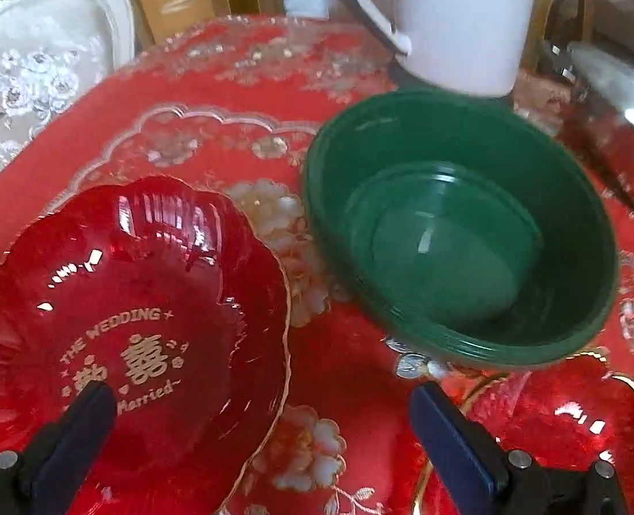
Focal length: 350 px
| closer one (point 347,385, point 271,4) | point 347,385 |
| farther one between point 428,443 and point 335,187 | point 335,187 |
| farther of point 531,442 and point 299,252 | point 299,252 |
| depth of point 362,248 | 20.8 cm |
